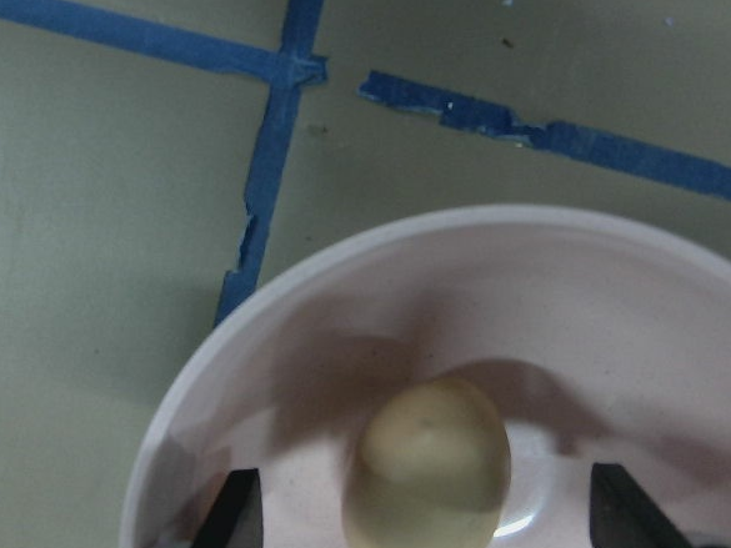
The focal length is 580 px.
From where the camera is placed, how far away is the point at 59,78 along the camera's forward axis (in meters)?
0.172

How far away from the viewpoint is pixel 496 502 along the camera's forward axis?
0.466ft

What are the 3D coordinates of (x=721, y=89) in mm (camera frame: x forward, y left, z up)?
(161, -101, 53)

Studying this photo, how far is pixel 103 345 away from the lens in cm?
17.9

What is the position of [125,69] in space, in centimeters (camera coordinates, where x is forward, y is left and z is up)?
(17.1, 7.0, 6.0)

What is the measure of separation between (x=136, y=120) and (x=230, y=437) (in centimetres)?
9.6

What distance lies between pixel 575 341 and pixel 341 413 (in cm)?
6.8

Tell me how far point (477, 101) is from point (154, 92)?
94 millimetres

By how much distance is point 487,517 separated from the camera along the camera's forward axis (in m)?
0.141

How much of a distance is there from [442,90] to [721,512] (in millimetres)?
135

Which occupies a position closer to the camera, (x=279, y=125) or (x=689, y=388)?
(x=689, y=388)

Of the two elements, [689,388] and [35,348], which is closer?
[689,388]

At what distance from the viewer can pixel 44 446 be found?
0.184m

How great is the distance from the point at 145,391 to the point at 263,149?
83mm

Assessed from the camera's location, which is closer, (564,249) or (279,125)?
(564,249)

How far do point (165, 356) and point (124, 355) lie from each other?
0.013m

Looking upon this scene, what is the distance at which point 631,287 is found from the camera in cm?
15.0

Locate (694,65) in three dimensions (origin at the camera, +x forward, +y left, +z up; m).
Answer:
(0.161, -0.093, 0.059)

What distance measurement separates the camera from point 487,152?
0.167 meters

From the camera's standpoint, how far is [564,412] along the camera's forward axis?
16.4 cm

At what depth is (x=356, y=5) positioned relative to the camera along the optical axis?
0.165 m
